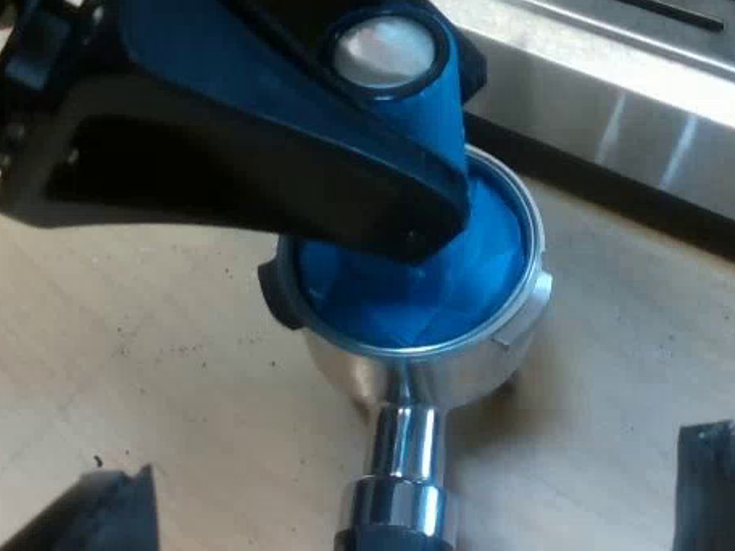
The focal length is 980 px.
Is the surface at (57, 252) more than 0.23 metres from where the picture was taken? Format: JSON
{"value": true}
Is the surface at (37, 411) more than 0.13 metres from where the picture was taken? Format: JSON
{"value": true}
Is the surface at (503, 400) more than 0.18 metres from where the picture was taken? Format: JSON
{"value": true}
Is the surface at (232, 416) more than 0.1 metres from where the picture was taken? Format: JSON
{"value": true}
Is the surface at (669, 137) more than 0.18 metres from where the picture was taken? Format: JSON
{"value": true}
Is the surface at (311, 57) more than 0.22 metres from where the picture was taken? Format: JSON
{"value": false}
